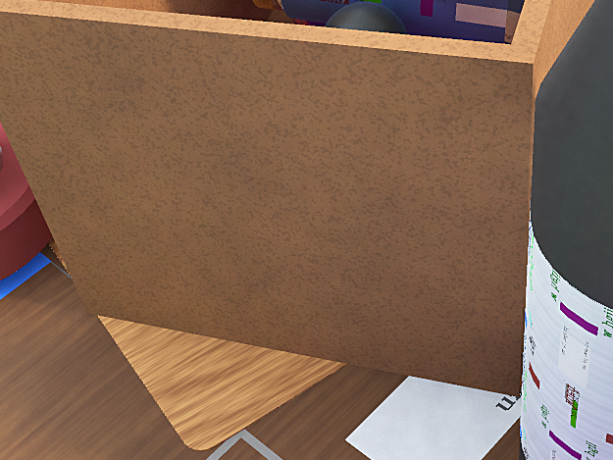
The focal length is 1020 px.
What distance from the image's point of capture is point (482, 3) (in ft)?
1.553

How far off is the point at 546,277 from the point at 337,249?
0.121 m

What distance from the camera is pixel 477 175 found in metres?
0.331

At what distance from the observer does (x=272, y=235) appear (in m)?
0.388

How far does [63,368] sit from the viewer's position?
0.456m

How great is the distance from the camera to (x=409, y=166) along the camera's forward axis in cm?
33.8

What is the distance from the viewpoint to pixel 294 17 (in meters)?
0.524

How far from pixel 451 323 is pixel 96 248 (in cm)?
15.3

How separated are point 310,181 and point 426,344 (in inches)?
3.64

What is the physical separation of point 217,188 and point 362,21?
5.28 inches

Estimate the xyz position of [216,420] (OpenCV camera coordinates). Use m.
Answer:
(-0.038, 0.079, 0.426)

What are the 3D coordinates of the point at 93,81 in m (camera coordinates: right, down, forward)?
(-0.074, -0.052, 0.357)

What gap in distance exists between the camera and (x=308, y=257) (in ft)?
1.283

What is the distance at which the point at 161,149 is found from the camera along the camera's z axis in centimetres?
37.2

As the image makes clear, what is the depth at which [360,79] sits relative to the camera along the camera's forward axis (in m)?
0.317

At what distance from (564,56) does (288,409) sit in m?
0.226

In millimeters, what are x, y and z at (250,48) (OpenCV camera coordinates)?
(-18, -57, 322)
